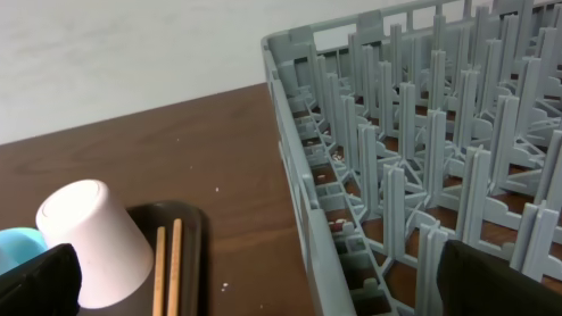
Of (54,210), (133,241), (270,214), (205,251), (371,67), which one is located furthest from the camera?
(371,67)

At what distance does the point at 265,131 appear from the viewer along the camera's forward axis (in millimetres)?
483

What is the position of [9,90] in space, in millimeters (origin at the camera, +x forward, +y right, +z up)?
(546, -432, 107)

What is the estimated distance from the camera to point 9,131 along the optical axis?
58.2 centimetres

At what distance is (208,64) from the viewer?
582 millimetres

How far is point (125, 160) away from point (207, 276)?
0.247m

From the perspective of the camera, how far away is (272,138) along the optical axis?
464mm

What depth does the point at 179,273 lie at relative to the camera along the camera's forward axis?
299 millimetres

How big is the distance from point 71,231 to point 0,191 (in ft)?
1.034

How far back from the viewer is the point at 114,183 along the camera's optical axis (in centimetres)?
44.0

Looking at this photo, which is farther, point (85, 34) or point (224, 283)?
point (85, 34)

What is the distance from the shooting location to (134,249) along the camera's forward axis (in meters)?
0.301

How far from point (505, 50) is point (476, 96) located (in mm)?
67

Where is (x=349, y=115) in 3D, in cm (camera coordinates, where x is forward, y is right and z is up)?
(32.0, 5.8, 3.7)

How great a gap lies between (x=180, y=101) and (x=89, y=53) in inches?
6.21

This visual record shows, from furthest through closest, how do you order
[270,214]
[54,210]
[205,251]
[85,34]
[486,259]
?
[85,34]
[270,214]
[205,251]
[54,210]
[486,259]

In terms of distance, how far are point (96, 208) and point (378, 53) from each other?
336mm

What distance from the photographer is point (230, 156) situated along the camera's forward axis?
0.448 m

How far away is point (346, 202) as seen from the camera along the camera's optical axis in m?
0.330

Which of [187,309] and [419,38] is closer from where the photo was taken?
[187,309]

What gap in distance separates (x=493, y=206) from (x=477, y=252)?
23.8 cm

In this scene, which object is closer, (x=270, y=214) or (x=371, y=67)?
(x=270, y=214)

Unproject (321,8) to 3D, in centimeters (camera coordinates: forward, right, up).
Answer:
(56.5, 6.2, 23.1)
